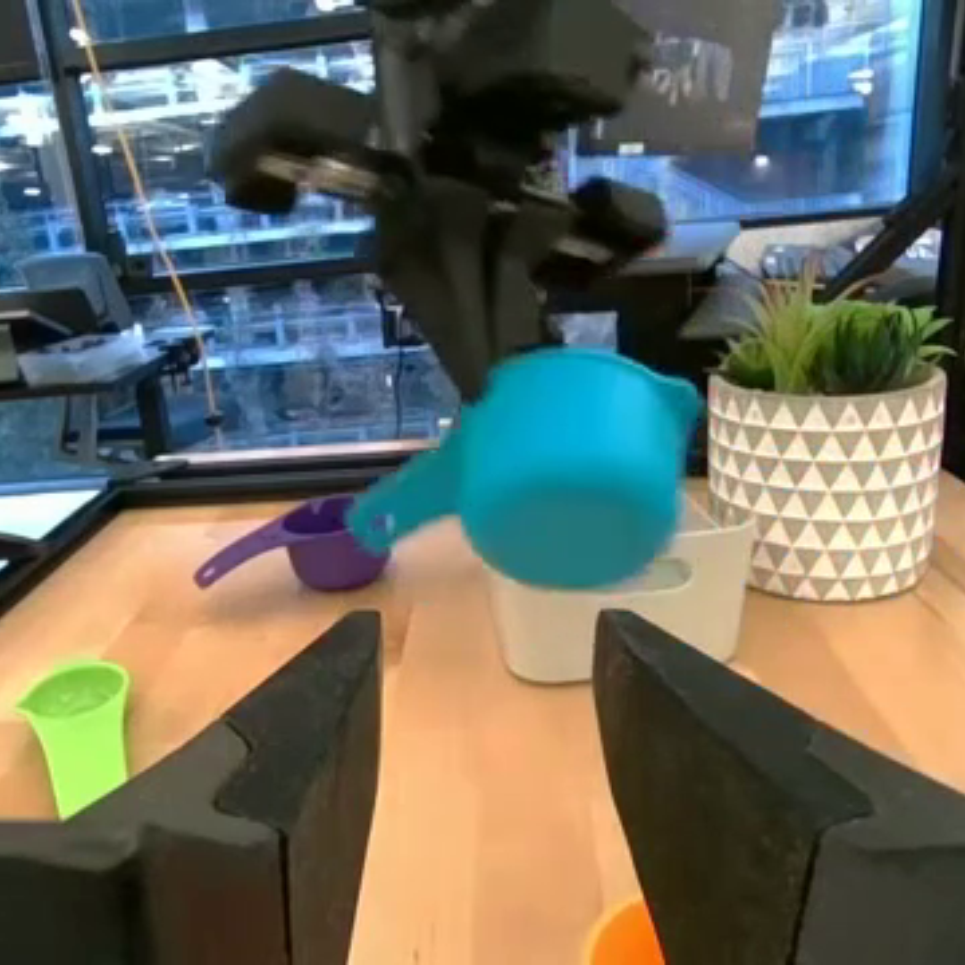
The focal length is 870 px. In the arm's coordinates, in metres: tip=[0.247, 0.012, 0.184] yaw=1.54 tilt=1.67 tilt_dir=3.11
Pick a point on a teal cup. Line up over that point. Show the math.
Teal cup: pixel (553, 470)
Where the gripper would land: below the picture
Offset right in the picture ≈ 0.036 m
Offset up in the picture ≈ 0.177 m
Picture right, in the arm's axes = (cos(yaw), sin(yaw)) = (cos(1.54), sin(1.54)) = (0.031, 1.000)
Picture up, in the arm's axes = (-sin(yaw), cos(yaw)) = (-1.000, 0.031)
Move = offset right * picture right + offset up * picture up = 0.036 * (0.031, 1.000) + 0.177 * (-1.000, 0.031) = (-0.176, 0.041) m
Target = tip + move = (0.247, 0.012) + (-0.176, 0.041) = (0.071, 0.053) m
Length of the move = sqrt((-0.176)^2 + 0.041^2) = 0.181 m
Already lined up (within 0.02 m)? 0.181 >= 0.02, so no
